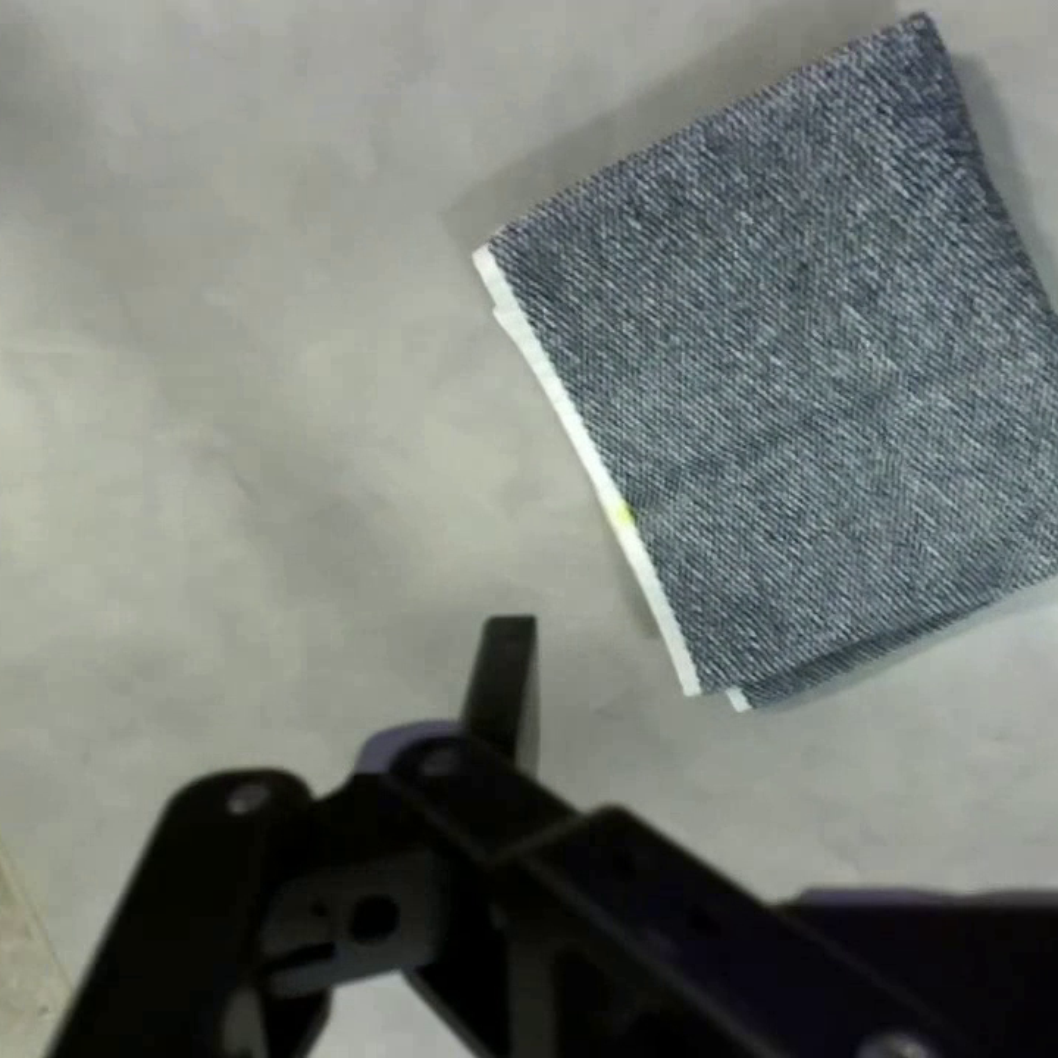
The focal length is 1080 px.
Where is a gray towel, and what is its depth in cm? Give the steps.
Position in the image: (783, 325)
Edges: (591, 472), (1034, 275)
Size in pixels = √((1034 - 591)² + (472 - 275)²) = 485 px
True size ≈ 19.9 cm
Distance = focal length × true size / size in pixels = 1080 × 19.9 / 485 = 44.3 cm
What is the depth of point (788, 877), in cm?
59.6
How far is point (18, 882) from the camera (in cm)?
61.6
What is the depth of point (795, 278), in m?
0.436
